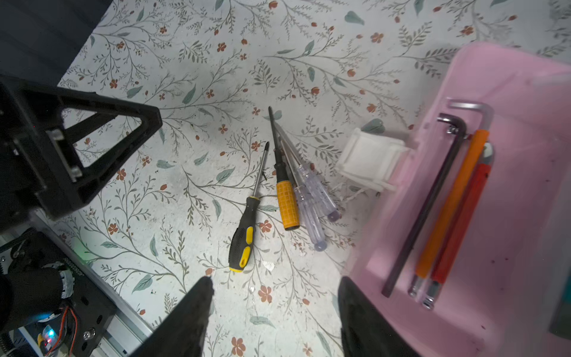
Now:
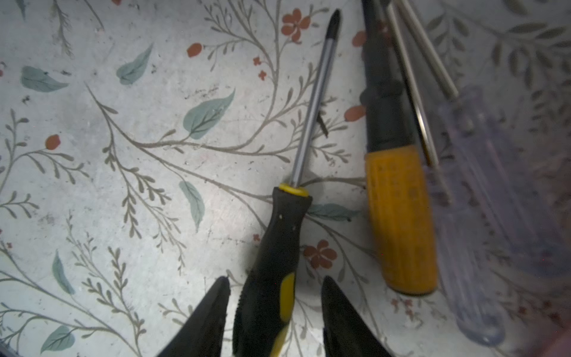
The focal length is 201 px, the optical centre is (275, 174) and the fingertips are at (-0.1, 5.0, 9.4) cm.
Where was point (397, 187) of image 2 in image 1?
[283, 192]
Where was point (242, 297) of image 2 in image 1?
[233, 237]
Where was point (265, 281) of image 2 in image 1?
[241, 228]
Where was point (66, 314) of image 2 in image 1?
[151, 267]
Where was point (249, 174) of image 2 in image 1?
[239, 195]
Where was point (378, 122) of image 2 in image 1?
[279, 173]
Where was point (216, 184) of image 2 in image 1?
[226, 200]
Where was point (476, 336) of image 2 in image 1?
[317, 247]
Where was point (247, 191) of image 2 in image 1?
[238, 202]
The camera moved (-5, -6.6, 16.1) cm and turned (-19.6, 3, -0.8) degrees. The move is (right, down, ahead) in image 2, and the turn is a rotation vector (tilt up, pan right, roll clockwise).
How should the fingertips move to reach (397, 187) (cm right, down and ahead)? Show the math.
In image 1: (283, 192)
Lens distortion: small
Corrected for the turn = (283, 192) rotated by (19.6, -3, 0.8) degrees = (273, 122)
Disparity in x = 273 - 397 = -124 px
Pixels from centre = 273 - 275 = -2 px
Depth = (focal length · move right - pixels from centre · move ahead) / disparity = (201 · (-5) - (-2) · 16.1) / (-124) = (-1005 - (-32.2)) / (-124) = -972.8 / (-124) = 7.8 cm
Right of the camera = (x - centre x) · depth / focal length = (397 - 275) · 7.8 / 201 = 4.7 cm
Down from the camera = (y - centre y) · depth / focal length = (187 - 174) · 7.8 / 201 = 0.5 cm
Offset = (right, down, depth) - fingertips = (4.7, 0.5, 7.8) - (-0.1, 5.0, 9.4) = (4.8, -4.5, -1.6) cm
Would closing now pinch that exact spot? no
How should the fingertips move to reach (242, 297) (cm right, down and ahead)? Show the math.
In image 1: (233, 237)
Lens distortion: small
Corrected for the turn = (233, 237) rotated by (19.6, -3, 0.8) degrees = (224, 166)
Disparity in y = 166 - 297 = -131 px
Pixels from centre = 166 - 174 = -8 px
Depth = (focal length · move down - pixels from centre · move ahead) / disparity = (201 · (-6.6) - (-8) · 16.1) / (-131) = (-1326.6 - (-128.8)) / (-131) = -1197.8 / (-131) = 9.1 cm
Right of the camera ≈ -1.5 cm
Down from the camera ≈ 5.3 cm
Offset = (right, down, depth) - fingertips = (-1.5, 5.3, 9.1) - (-0.1, 5.0, 9.4) = (-1.4, 0.3, -0.3) cm
Would closing now pinch that exact spot? yes
